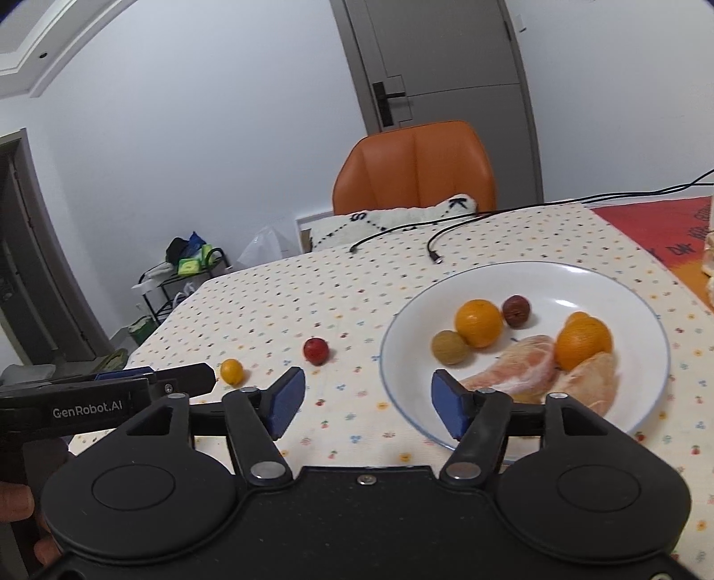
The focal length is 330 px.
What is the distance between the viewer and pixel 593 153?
1003mm

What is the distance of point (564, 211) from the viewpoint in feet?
1.538

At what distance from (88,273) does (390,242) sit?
279.3cm

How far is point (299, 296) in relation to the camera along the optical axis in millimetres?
439

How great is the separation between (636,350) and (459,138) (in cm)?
77.4

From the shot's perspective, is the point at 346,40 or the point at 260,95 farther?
the point at 260,95

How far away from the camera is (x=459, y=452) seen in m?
0.063

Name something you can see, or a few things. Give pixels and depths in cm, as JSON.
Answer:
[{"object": "white plate", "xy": [631, 298], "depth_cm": 20.1}, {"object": "small brownish fruit", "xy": [450, 347], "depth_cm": 24.0}]

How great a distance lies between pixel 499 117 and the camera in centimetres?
146.4

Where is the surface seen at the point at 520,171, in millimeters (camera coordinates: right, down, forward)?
(830, -668, 1596)

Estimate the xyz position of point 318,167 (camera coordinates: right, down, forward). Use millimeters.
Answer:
(-258, -676, 1670)

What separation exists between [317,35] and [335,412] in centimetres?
178.9

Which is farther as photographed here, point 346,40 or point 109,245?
point 109,245

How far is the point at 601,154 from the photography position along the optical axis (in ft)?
3.112

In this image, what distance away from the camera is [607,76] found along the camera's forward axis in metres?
0.710

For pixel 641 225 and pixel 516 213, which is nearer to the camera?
pixel 641 225

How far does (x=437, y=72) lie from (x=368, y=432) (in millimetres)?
1715

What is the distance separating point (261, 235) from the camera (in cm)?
165.5
